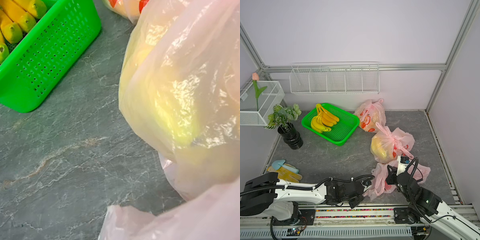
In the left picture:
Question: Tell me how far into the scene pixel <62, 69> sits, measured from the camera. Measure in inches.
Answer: 17.6 inches or so.

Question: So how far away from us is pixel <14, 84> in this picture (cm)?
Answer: It's roughly 38.9 centimetres from the lens.

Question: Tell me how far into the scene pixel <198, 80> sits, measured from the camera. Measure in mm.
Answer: Somewhere near 171 millimetres.

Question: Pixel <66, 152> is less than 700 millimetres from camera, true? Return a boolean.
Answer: true

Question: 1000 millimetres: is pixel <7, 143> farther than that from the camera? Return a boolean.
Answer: false

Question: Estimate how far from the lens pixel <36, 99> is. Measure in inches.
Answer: 17.1 inches or so.

